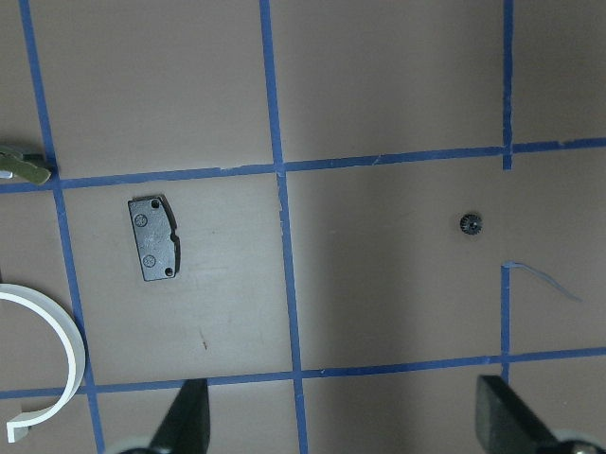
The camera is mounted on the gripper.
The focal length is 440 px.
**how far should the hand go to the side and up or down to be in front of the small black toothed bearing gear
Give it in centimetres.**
right 16.1 centimetres and up 2.9 centimetres

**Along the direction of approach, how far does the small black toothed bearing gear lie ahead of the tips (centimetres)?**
31.7 centimetres

